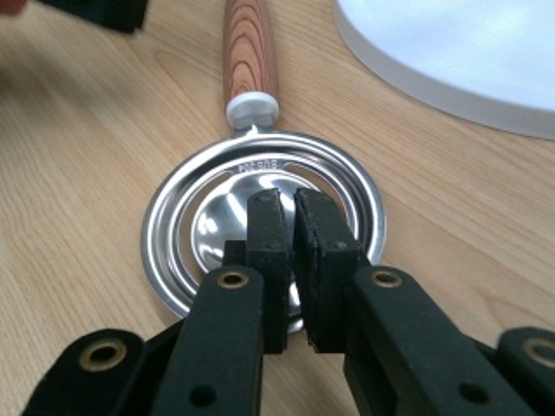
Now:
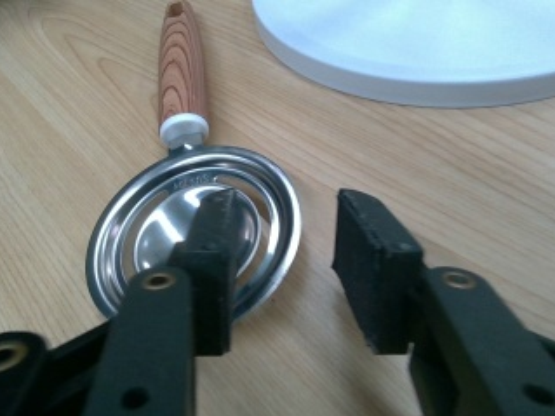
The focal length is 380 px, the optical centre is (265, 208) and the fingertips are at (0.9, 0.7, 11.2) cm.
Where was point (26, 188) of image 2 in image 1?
[77, 198]
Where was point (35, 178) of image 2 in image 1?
[87, 186]
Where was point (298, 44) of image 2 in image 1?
[389, 47]
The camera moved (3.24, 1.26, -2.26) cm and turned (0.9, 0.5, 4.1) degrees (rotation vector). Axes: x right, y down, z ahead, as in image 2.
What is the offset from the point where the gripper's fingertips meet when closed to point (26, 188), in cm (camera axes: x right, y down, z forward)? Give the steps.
In image 1: (77, 198)
Lens distortion: small
With the camera's turn undone = (77, 198) rotated by (-0.9, -0.5, -4.1) degrees = (73, 218)
Parallax in x = 73 - 26 = 47 px
Pixels from centre = 73 - 265 = -192 px
Depth = (focal length * move right - pixels from centre * move ahead) / parallax = (380 * 3.24 - (-192) * (-2.26)) / 47 = (1231.2 - 433.92) / 47 = 797.28 / 47 = 17.0 cm
Right of the camera = (x - centre x) * depth / focal length = (26 - 265) * 17.0 / 380 = -10.7 cm
Down from the camera = (y - centre y) * depth / focal length = (188 - 208) * 17.0 / 380 = -0.9 cm
Offset = (right, down, depth) - fingertips = (-10.7, -0.9, 17.0) - (0.9, 0.7, 11.2) = (-11.6, -1.6, 5.8) cm
Between the fingers? no
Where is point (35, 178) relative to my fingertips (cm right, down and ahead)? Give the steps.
In image 1: (87, 186)
Lens distortion: small
With the camera's turn undone = (87, 186) rotated by (-0.9, -0.5, -4.1) degrees = (82, 205)
Parallax in x = 82 - 35 = 47 px
Pixels from centre = 82 - 265 = -183 px
Depth = (focal length * move right - pixels from centre * move ahead) / parallax = (380 * 3.24 - (-183) * (-2.26)) / 47 = (1231.2 - 413.58) / 47 = 817.62 / 47 = 17.4 cm
Right of the camera = (x - centre x) * depth / focal length = (35 - 265) * 17.4 / 380 = -10.5 cm
Down from the camera = (y - centre y) * depth / focal length = (178 - 208) * 17.4 / 380 = -1.4 cm
Offset = (right, down, depth) - fingertips = (-10.5, -1.4, 17.4) - (0.9, 0.7, 11.2) = (-11.4, -2.1, 6.2) cm
Between the fingers? no
